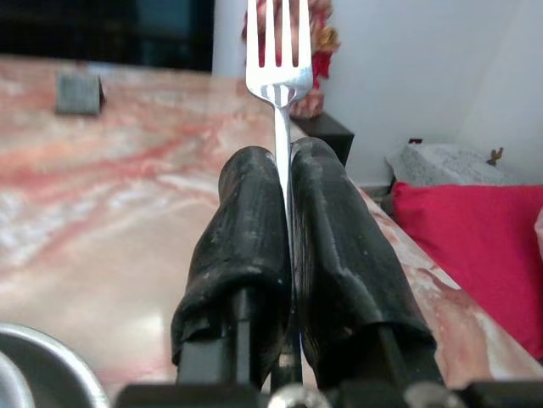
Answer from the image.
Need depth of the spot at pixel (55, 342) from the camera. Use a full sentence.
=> The camera sees the spot at pixel (55, 342) at a depth of 183mm.
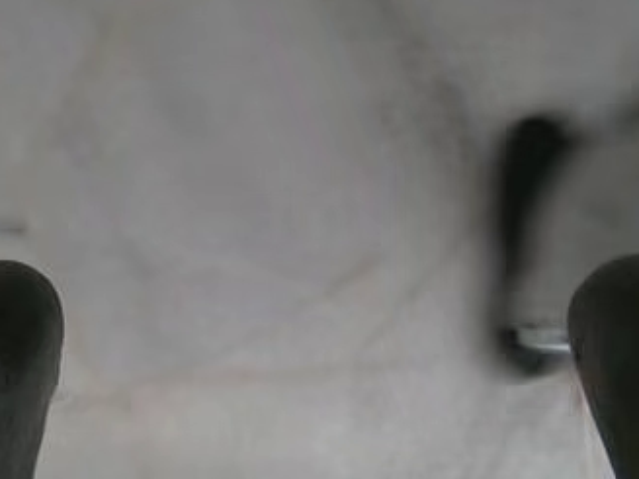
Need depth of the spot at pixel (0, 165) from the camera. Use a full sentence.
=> The camera sees the spot at pixel (0, 165) at a depth of 592mm.
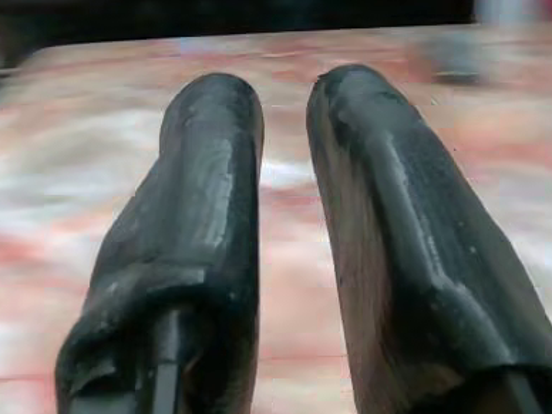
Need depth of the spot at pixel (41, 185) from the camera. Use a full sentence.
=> The camera sees the spot at pixel (41, 185) at a depth of 464mm.
